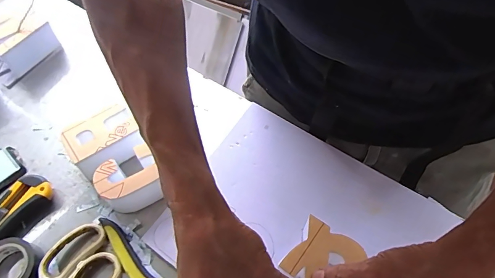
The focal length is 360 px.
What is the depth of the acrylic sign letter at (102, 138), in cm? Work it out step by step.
Opposite edges: (70, 160), (136, 122)
Actual size ≈ 9.0 cm
Size in the image = √((136 − 70)² + (160 − 122)²) = 76 px
Depth = focal length × actual size ÷ size in the image = 360 × 9.0 ÷ 76 = 42.6 cm
